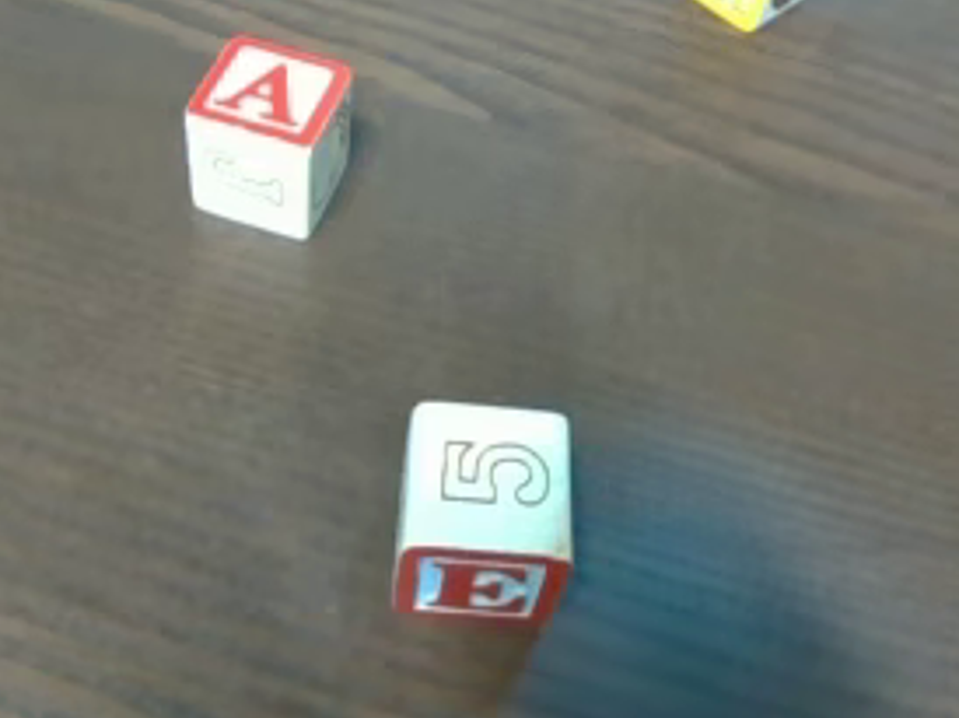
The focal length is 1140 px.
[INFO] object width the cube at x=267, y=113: 3.9 cm.
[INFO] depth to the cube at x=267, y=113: 25.1 cm.
